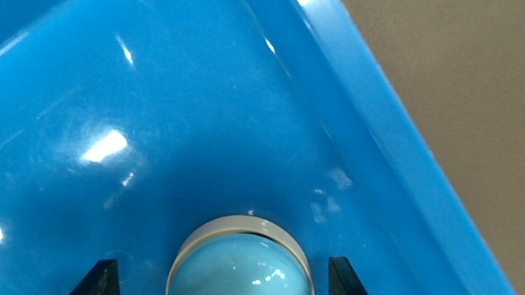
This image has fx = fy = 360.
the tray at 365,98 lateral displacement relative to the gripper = Right: 2.0 inches.
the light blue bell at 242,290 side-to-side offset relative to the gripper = Right: 0.3 inches.
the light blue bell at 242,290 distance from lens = 4.9 inches.
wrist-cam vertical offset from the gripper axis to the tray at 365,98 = Up: 3.0 inches.
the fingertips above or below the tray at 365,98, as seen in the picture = Below.
